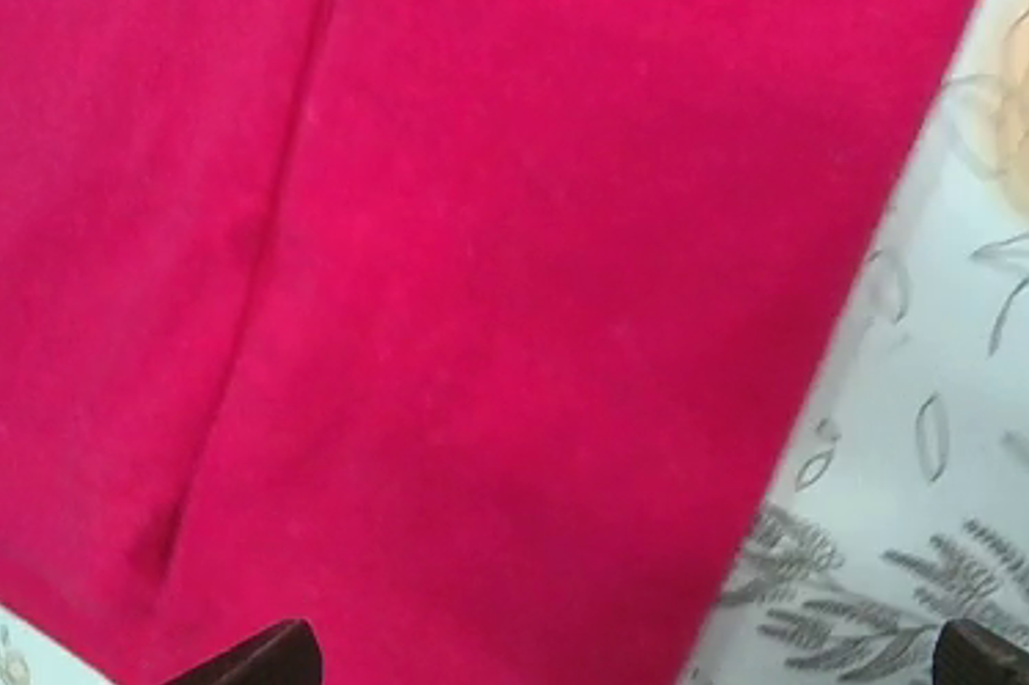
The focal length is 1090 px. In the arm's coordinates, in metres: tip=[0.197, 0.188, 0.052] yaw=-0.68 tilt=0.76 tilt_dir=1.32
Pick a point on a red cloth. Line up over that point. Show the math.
Red cloth: pixel (226, 292)
Going straight down, the gripper lands at: (712, 574)
Offset right in the picture ≈ -0.097 m
Offset up in the picture ≈ 0.047 m
Picture right, in the arm's axes = (cos(yaw), sin(yaw)) = (cos(-0.68), sin(-0.68)) = (0.778, -0.629)
Picture up, in the arm's axes = (-sin(yaw), cos(yaw)) = (0.629, 0.778)
Move = offset right · picture right + offset up · picture up = -0.097 · (0.778, -0.629) + 0.047 · (0.629, 0.778) = (-0.046, 0.098) m
Target = tip + move = (0.197, 0.188) + (-0.046, 0.098) = (0.151, 0.286) m
Length of the move = √((-0.046)² + 0.098²) = 0.108 m
Lined up before moving (within 0.02 m)? 0.108 ≥ 0.02, so no
